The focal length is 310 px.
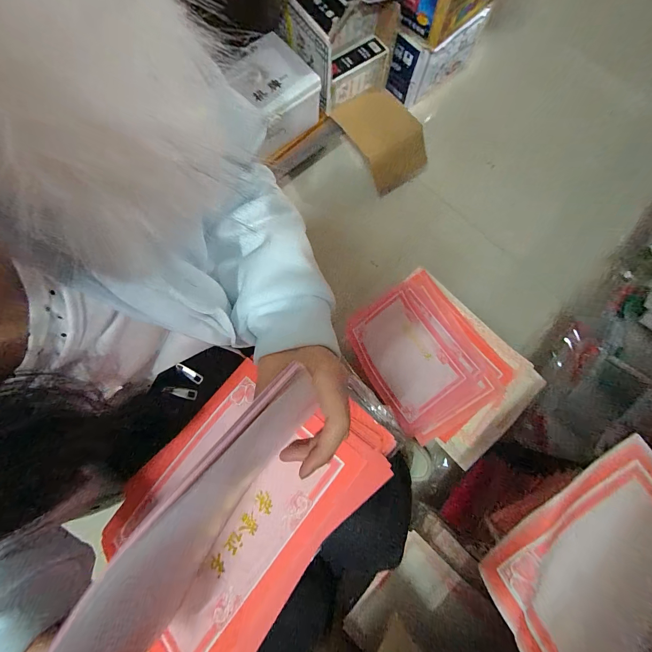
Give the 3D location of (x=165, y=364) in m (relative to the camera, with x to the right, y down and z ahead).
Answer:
(-0.183, 0.044, 0.356)

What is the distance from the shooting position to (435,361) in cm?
62.3

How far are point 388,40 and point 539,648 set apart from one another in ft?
3.726

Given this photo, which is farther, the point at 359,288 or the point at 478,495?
the point at 359,288

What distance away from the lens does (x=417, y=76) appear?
3.031ft

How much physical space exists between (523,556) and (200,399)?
0.390m

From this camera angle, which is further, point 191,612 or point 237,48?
point 237,48

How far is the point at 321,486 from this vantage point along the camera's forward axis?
0.338 meters

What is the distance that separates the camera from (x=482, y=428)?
59.2 centimetres

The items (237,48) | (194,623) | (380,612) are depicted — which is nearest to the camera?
(194,623)

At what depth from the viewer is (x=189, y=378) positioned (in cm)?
38.8

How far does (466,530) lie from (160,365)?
0.647 meters

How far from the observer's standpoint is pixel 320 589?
0.607 m

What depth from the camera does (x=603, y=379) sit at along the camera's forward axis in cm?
64.3

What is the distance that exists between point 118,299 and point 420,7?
105.4cm

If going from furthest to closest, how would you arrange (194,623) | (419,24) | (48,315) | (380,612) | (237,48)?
1. (419,24)
2. (237,48)
3. (380,612)
4. (194,623)
5. (48,315)

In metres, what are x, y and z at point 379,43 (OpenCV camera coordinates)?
(0.136, -0.715, 0.789)

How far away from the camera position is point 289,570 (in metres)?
0.317

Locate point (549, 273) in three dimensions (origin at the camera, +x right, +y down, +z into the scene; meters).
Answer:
(0.627, -0.147, 0.874)

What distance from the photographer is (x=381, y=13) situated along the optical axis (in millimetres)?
733

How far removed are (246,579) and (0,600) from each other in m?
0.187

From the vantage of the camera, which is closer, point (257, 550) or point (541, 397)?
point (257, 550)

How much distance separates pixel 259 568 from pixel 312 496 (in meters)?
0.086
